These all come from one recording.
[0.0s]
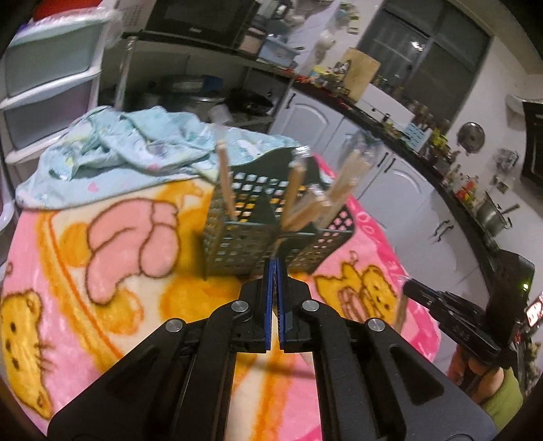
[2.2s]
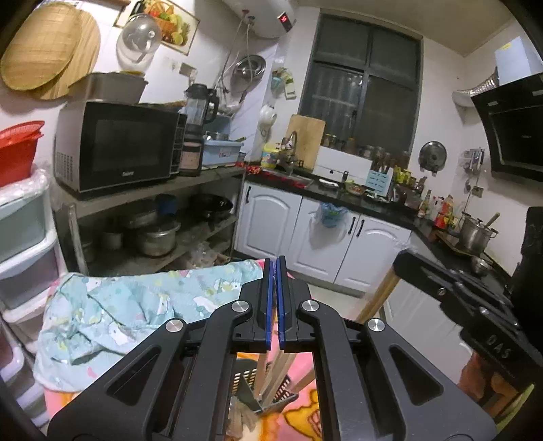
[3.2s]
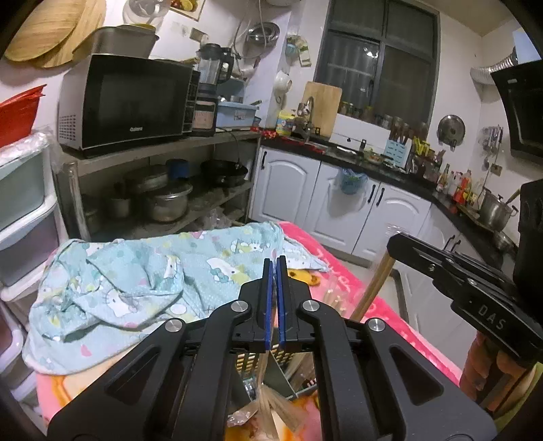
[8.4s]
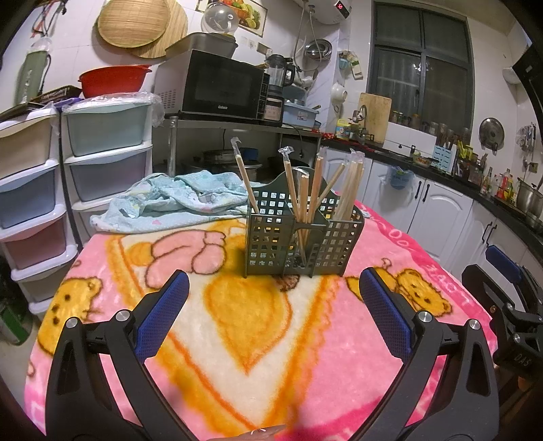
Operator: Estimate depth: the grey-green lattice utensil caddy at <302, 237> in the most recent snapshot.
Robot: about 307 millimetres
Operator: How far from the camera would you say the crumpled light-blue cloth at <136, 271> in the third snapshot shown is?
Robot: about 340 millimetres
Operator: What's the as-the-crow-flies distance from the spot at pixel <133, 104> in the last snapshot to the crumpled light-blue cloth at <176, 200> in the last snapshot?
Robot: about 378 millimetres
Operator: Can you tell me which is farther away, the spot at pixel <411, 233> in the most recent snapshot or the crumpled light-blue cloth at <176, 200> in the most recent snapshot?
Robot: the spot at pixel <411, 233> in the most recent snapshot
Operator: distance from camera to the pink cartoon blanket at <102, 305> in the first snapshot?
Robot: about 158 millimetres
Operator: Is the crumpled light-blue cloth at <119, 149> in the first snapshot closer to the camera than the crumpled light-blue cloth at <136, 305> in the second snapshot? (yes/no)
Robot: yes
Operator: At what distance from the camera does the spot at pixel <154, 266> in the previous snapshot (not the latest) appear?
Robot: about 353 millimetres
